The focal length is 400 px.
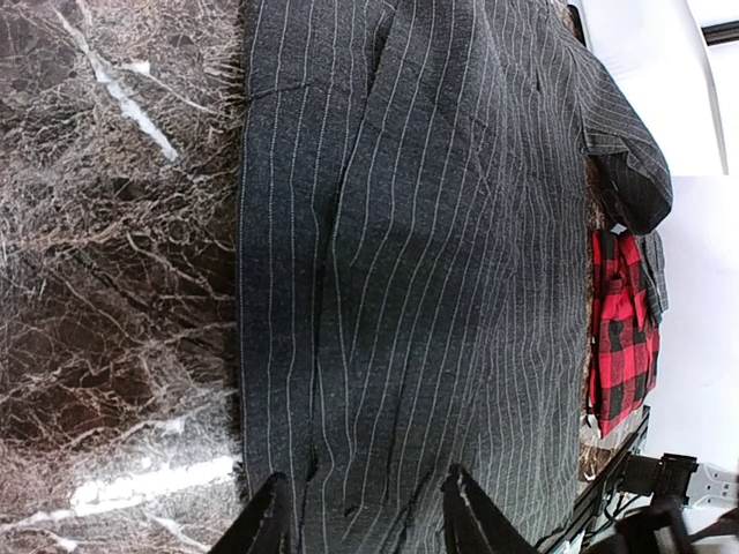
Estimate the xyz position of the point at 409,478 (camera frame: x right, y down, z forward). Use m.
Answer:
(0.026, 0.106, 0.191)

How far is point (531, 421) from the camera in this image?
26.9 cm

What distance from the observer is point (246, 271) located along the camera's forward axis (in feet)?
0.457

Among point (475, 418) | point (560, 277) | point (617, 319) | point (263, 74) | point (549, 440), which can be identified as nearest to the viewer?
point (263, 74)

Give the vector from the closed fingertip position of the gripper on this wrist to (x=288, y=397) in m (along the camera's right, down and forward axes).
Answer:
(-0.031, -0.007, 0.059)

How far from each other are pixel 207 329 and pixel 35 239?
0.073 m

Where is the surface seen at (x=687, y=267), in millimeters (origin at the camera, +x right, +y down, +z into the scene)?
(610, -21, 561)

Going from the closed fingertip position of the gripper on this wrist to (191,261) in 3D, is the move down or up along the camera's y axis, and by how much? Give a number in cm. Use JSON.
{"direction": "up", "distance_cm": 6.0}

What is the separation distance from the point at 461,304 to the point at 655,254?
407mm

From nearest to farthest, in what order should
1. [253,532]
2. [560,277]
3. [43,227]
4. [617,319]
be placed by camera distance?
1. [253,532]
2. [43,227]
3. [560,277]
4. [617,319]

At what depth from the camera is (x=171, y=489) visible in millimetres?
128

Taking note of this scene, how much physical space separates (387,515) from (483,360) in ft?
0.360

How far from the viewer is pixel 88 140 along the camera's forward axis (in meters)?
0.113

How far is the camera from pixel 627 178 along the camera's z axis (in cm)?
34.2

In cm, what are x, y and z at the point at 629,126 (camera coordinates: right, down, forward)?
(27.2, -15.3, 31.4)

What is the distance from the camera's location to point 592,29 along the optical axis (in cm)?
38.0

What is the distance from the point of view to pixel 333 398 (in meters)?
0.164

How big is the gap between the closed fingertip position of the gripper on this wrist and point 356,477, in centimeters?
8.6

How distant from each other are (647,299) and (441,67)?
405mm

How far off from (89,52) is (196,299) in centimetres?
10.7

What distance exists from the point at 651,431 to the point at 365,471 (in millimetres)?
774

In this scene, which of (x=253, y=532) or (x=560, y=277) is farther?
(x=560, y=277)

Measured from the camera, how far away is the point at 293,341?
0.154m

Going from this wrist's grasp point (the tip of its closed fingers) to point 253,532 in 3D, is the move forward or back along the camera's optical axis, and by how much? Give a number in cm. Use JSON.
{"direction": "back", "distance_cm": 2.9}

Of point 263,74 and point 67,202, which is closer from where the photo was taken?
point 67,202

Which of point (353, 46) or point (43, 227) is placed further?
point (353, 46)

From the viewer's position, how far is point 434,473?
0.204 m
